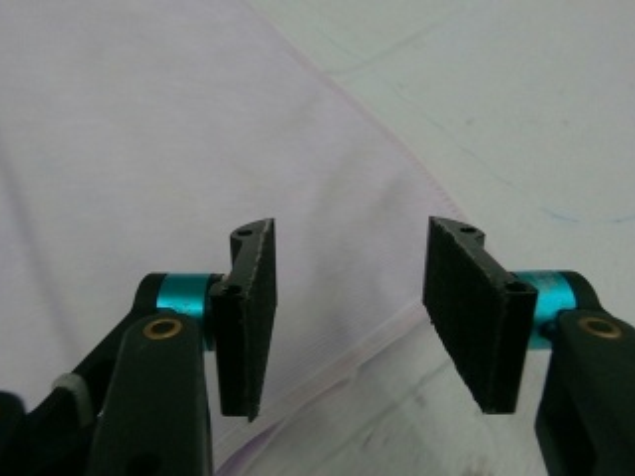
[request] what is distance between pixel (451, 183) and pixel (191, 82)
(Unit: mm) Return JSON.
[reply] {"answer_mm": 146}
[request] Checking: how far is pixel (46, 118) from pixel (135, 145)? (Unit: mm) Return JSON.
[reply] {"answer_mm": 62}
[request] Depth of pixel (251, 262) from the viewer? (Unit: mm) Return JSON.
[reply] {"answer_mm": 84}
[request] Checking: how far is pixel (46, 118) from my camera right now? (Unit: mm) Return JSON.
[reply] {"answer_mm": 227}
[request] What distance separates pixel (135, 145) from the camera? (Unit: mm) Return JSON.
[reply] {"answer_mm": 210}
